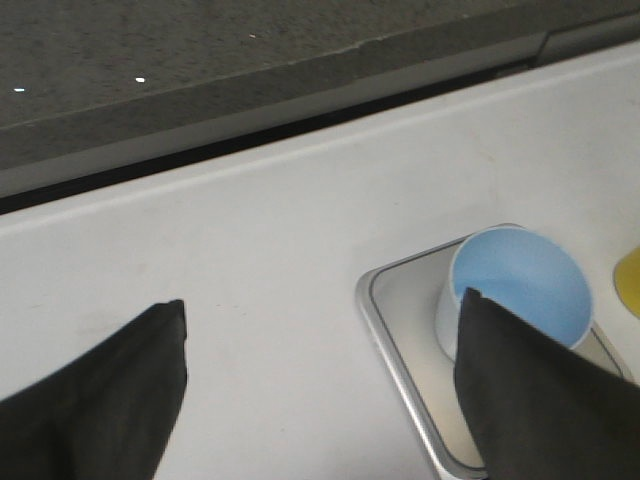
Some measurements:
**What distance is there between the spot at (x=40, y=98) and the spot at (x=51, y=404)? [inches]**
13.3 inches

**Give me the range from the camera to the spot at (x=426, y=289). [inches]**
13.8 inches

**Is the gap between the camera and the spot at (x=435, y=452) smaller than 7.2 inches?**
No

**Under 5 inches from the camera, the spot at (x=51, y=404)?**
Yes

**How far into the scene is the spot at (x=455, y=71), counting from the camera? [inches]**
19.1 inches

**Tell me the distance from the viewpoint to the spot at (x=90, y=304). [inches]**
14.7 inches

**How far into the scene is the spot at (x=501, y=319), counting from the camera? [inches]**
3.7 inches

